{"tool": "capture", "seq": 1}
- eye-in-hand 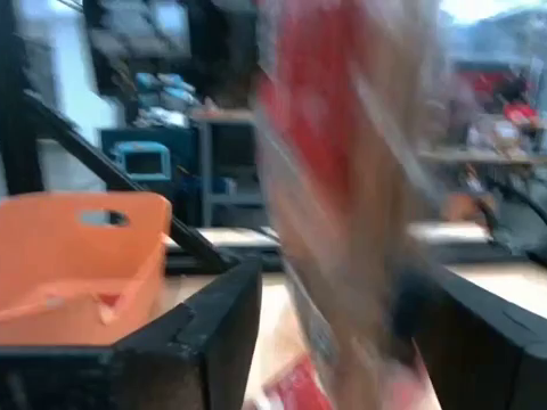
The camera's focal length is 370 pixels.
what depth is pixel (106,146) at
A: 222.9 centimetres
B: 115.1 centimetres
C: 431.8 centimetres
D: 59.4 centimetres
A

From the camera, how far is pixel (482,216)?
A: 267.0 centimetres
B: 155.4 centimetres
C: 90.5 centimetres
A

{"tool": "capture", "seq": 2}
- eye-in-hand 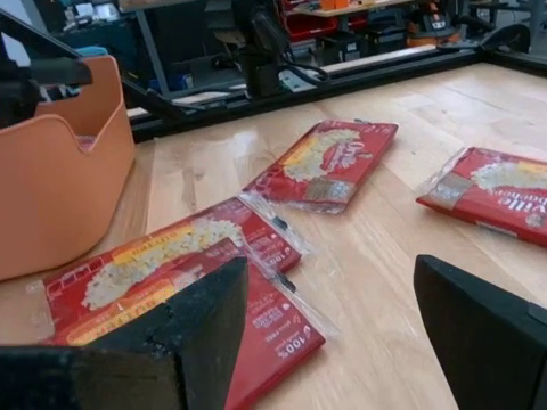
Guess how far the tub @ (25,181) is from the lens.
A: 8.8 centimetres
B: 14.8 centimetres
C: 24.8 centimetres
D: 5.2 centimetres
C

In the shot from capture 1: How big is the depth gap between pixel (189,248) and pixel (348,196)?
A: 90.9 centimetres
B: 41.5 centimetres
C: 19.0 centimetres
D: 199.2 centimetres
B

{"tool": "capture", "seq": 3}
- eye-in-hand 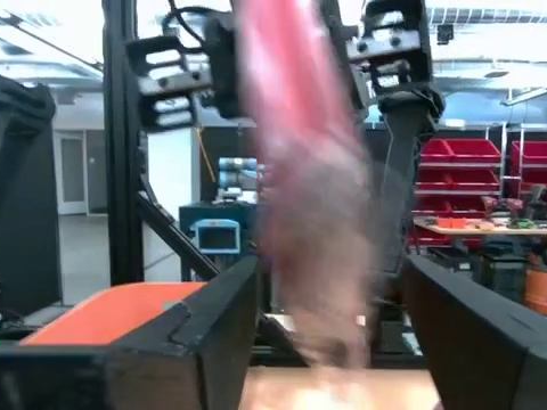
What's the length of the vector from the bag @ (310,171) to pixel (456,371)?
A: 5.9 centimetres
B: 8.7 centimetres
A

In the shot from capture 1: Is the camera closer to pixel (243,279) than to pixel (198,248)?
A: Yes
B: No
A

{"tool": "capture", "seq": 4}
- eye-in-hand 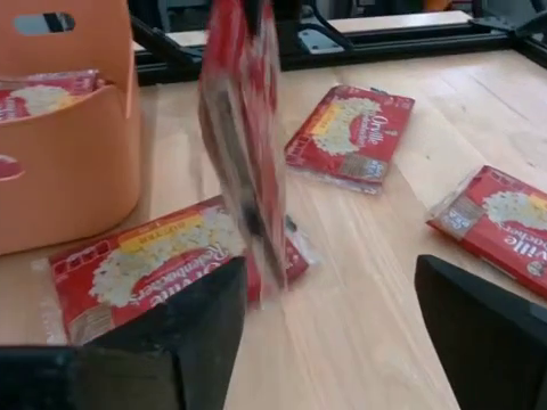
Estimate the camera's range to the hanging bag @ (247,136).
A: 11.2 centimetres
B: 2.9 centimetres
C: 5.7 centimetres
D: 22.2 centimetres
A

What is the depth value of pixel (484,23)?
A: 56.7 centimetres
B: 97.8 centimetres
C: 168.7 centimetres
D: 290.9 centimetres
A

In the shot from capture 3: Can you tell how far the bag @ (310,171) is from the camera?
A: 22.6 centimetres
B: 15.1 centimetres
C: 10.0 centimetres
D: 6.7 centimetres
C

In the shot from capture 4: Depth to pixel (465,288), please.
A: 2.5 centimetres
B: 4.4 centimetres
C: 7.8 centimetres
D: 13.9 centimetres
C

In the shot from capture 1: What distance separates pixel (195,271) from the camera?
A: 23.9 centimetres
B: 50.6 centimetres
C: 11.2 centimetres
B

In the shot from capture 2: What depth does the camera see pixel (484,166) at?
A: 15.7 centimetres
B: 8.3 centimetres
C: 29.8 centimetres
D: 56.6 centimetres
C

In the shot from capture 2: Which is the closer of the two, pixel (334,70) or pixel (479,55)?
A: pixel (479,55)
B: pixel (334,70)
A

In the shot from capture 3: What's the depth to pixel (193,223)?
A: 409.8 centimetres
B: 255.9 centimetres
B

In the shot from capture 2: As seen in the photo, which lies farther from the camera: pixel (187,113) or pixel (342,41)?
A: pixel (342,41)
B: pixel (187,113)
A

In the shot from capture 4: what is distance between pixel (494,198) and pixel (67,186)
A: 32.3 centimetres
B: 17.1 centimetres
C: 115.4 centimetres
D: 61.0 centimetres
A

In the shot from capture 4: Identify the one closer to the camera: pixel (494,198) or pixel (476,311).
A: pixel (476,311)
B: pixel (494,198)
A

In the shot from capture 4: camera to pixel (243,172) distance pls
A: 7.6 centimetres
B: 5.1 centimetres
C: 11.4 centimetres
C

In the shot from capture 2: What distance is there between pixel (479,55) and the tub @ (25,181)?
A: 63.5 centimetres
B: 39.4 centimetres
A

